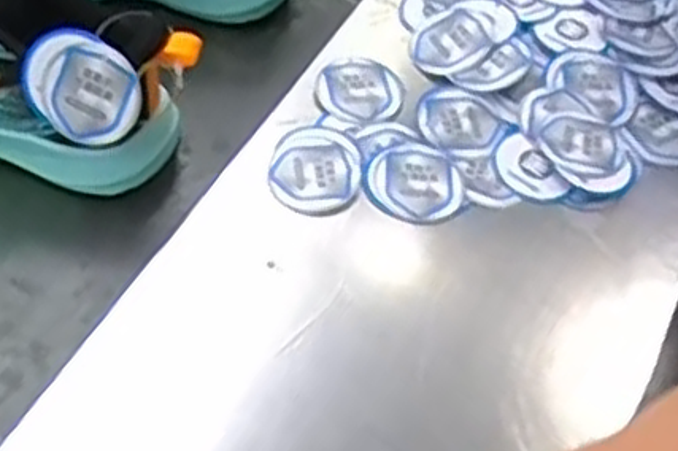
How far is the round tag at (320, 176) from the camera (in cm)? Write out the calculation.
Edges: (267, 171), (361, 171)
True span ≈ 5.0 cm
Span in the image = 361 − 267 = 94 px
Focal length ≈ 1020 px
Distance = focal length × true span / span in the image = 1020 × 5.0 / 94 = 54.3 cm
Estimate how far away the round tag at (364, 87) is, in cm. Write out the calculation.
Edges: (314, 91), (403, 91)
True span ≈ 5.1 cm
Span in the image = 403 − 314 = 89 px
Distance = focal length × true span / span in the image = 1020 × 5.1 / 89 = 58.4 cm
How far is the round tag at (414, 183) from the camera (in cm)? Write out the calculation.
Edges: (362, 183), (463, 183)
True span ≈ 5.3 cm
Span in the image = 463 − 362 = 101 px
Distance = focal length × true span / span in the image = 1020 × 5.3 / 101 = 53.5 cm
